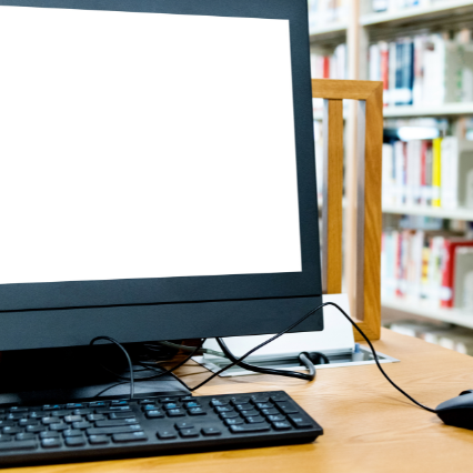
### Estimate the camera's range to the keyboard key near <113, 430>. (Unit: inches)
43.5 in.

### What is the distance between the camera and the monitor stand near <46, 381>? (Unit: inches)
50.0 in.

